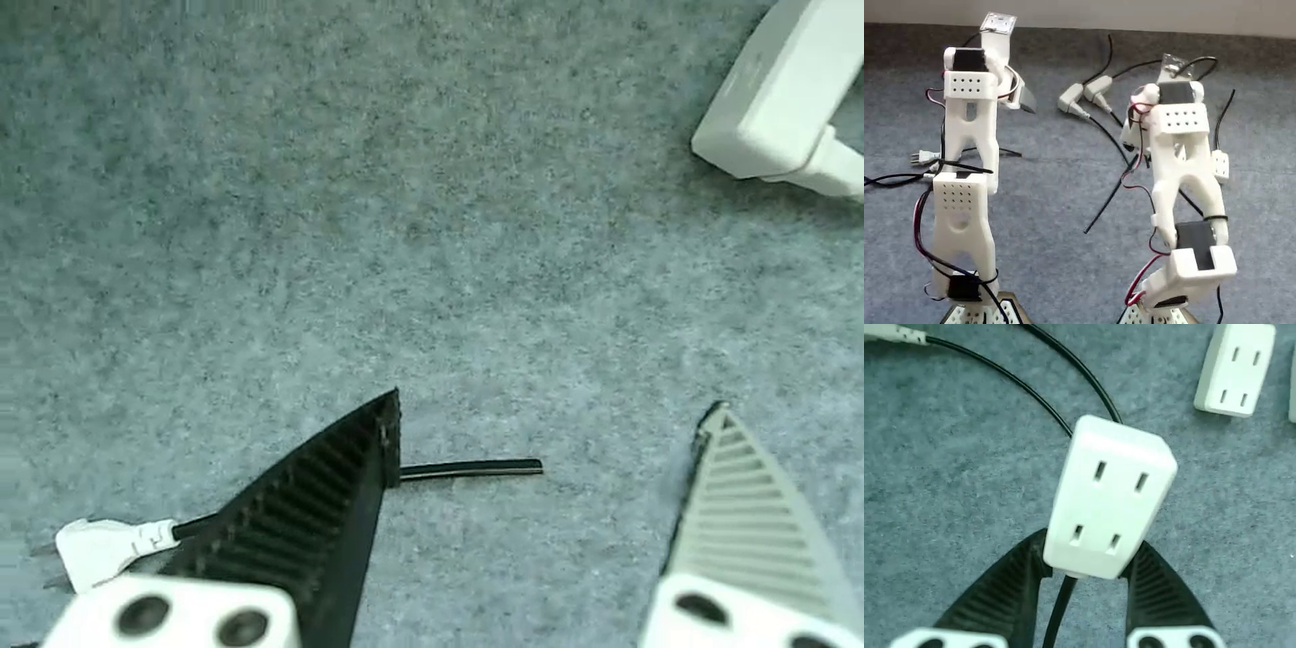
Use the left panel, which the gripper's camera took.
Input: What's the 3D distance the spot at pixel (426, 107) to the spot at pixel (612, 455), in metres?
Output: Approximately 0.127 m
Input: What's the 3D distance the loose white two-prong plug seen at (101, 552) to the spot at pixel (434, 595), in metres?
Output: Approximately 0.114 m
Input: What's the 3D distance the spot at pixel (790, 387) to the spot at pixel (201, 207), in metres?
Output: Approximately 0.197 m
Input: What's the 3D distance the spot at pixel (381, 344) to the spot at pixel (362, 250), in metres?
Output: Approximately 0.031 m
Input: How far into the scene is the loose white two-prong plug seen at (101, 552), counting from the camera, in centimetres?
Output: Approximately 20.7 cm
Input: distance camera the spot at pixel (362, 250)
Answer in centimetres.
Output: Approximately 19.6 cm
